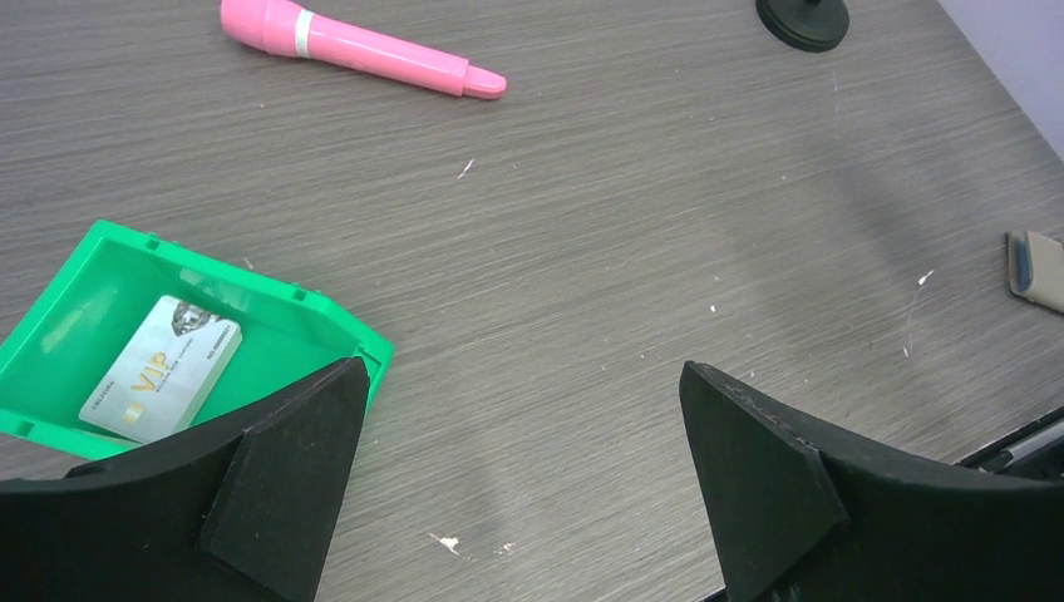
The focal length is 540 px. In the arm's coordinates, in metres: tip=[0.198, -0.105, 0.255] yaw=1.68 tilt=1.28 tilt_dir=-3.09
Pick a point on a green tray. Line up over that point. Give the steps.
Green tray: pixel (127, 269)
Going straight down, the gripper lands at: (460, 467)
Offset right in the picture ≈ -0.213 m
Offset up in the picture ≈ 0.108 m
Picture right, in the arm's axes = (cos(yaw), sin(yaw)) = (cos(1.68), sin(1.68)) = (-0.109, 0.994)
Picture up, in the arm's axes = (-sin(yaw), cos(yaw)) = (-0.994, -0.109)
Move = offset right · picture right + offset up · picture up = -0.213 · (-0.109, 0.994) + 0.108 · (-0.994, -0.109) = (-0.084, -0.223) m
New position = tip + move = (0.198, -0.105) + (-0.084, -0.223) = (0.114, -0.328) m
Length of the move = √((-0.084)² + (-0.223)²) = 0.238 m
Lined up already (within 0.02 m)? 0.238 ≥ 0.02, so no
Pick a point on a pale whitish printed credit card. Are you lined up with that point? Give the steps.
Pale whitish printed credit card: pixel (153, 389)
Going straight down, the gripper lands at: (460, 467)
Offset right in the picture ≈ -0.196 m
Offset up in the picture ≈ 0.042 m
Picture right, in the arm's axes = (cos(yaw), sin(yaw)) = (cos(1.68), sin(1.68)) = (-0.109, 0.994)
Picture up, in the arm's axes = (-sin(yaw), cos(yaw)) = (-0.994, -0.109)
Move = offset right · picture right + offset up · picture up = -0.196 · (-0.109, 0.994) + 0.042 · (-0.994, -0.109) = (-0.020, -0.199) m
New position = tip + move = (0.198, -0.105) + (-0.020, -0.199) = (0.178, -0.304) m
Length of the move = √((-0.020)² + (-0.199)²) = 0.200 m
Lined up (within 0.02 m)? 0.200 ≥ 0.02, so no
